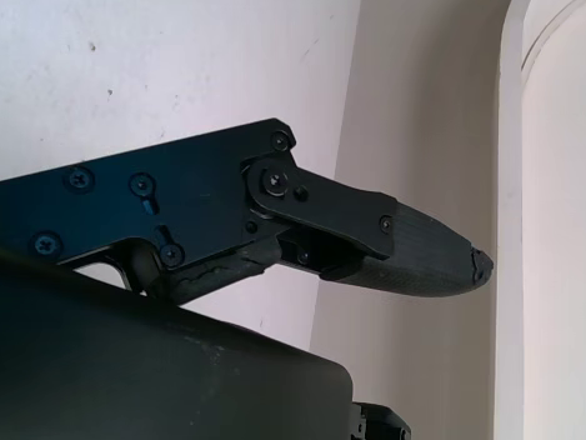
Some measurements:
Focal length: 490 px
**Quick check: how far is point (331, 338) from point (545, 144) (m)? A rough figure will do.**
Straight line: 0.52 metres.

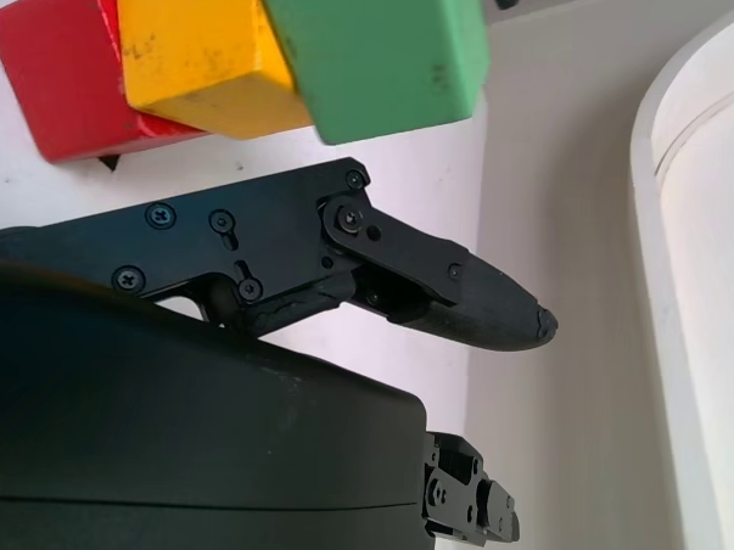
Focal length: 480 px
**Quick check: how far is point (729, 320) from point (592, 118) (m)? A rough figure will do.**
Straight line: 0.47 metres.

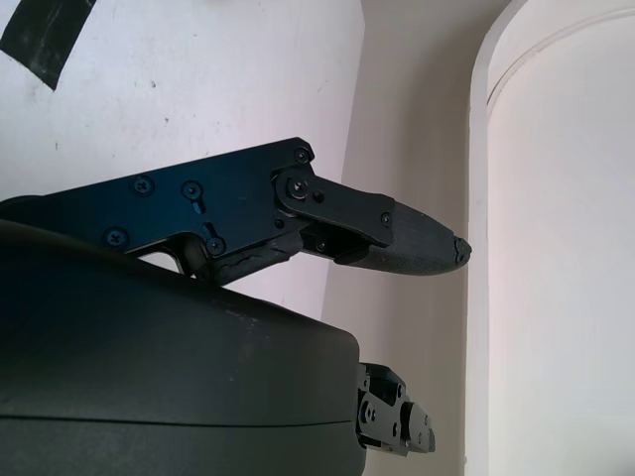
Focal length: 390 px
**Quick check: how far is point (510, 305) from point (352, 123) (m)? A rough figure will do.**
Straight line: 0.56 metres.

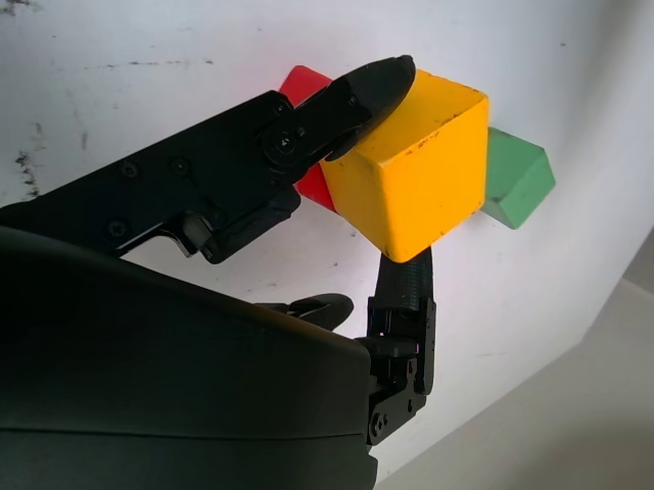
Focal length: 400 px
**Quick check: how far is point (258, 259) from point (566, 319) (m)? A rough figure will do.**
Straight line: 0.68 metres.

